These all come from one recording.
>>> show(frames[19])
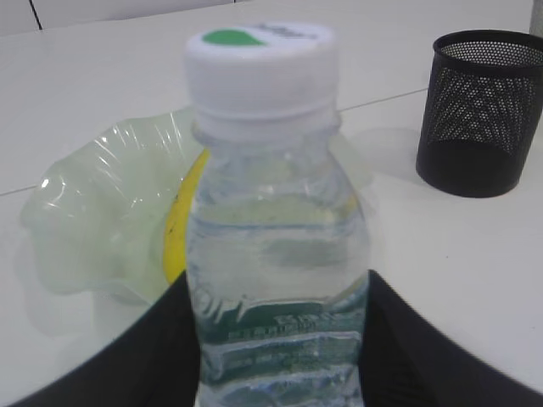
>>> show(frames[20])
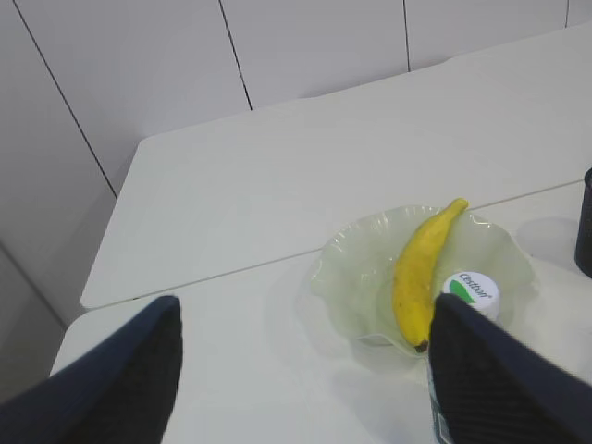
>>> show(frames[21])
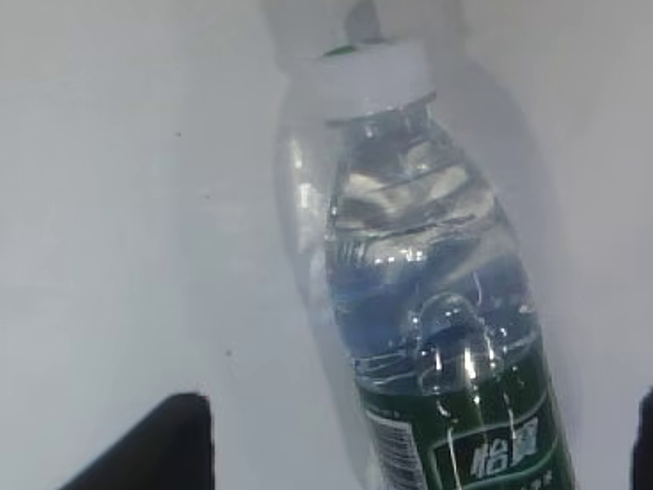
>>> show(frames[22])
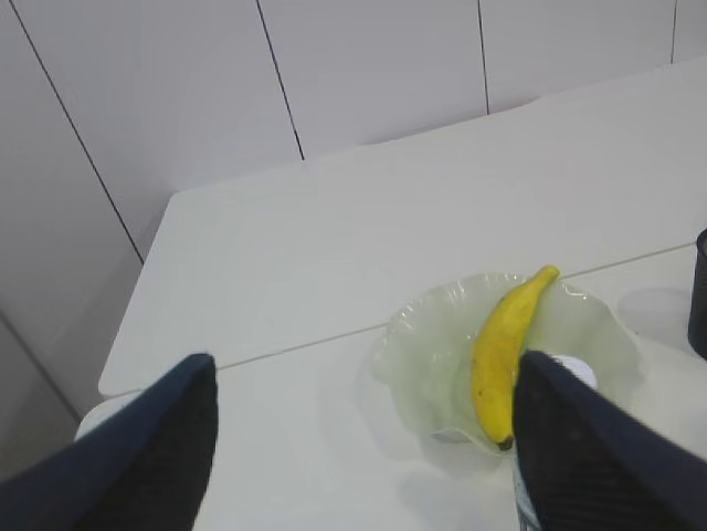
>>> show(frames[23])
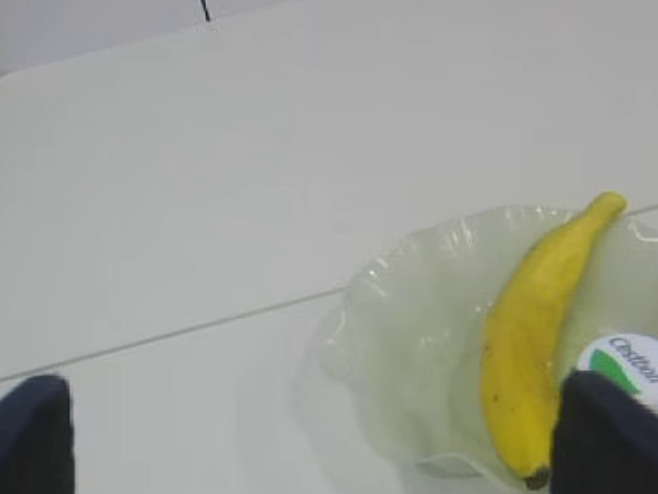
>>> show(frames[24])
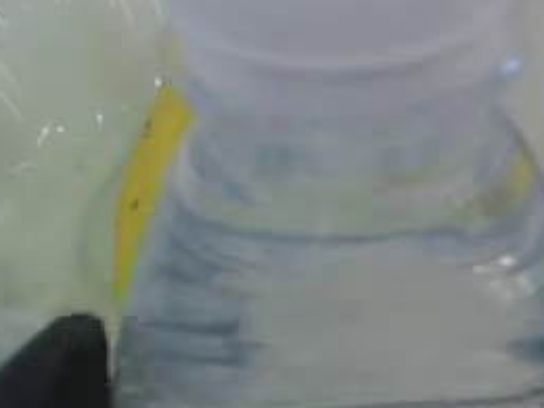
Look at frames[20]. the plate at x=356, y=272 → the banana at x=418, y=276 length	8.4 cm
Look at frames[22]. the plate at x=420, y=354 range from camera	53.2 cm
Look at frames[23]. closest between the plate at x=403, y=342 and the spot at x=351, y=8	The plate at x=403, y=342
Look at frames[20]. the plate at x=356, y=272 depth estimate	53.6 cm
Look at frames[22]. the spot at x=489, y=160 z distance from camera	91.7 cm
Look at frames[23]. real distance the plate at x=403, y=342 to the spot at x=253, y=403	10.0 cm
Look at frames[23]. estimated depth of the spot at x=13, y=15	102.4 cm
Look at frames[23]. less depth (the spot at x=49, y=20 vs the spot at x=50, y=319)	The spot at x=50, y=319
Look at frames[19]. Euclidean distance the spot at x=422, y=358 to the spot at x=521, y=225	26.8 cm
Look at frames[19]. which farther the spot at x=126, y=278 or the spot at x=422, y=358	The spot at x=126, y=278
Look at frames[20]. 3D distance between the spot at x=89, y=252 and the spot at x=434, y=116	94.4 cm
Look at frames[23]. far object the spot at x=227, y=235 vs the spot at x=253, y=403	The spot at x=227, y=235
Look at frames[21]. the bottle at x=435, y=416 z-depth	24.6 cm
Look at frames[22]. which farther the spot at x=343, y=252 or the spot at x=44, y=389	The spot at x=44, y=389
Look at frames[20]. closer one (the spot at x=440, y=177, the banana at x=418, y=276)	The banana at x=418, y=276
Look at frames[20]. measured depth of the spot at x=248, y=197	76.4 cm
